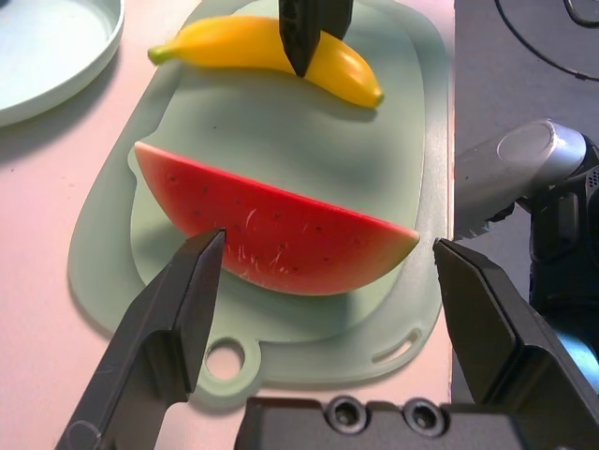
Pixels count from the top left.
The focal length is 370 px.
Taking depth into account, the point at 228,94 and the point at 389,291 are 7 inches apart.
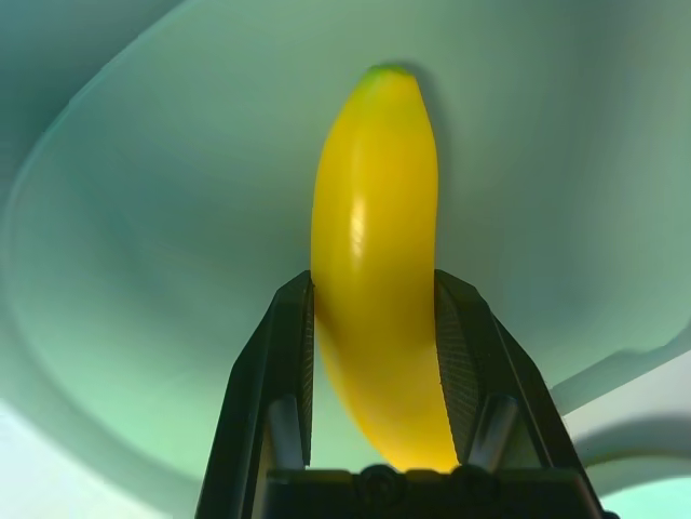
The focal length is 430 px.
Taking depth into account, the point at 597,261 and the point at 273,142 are 5 inches apart.
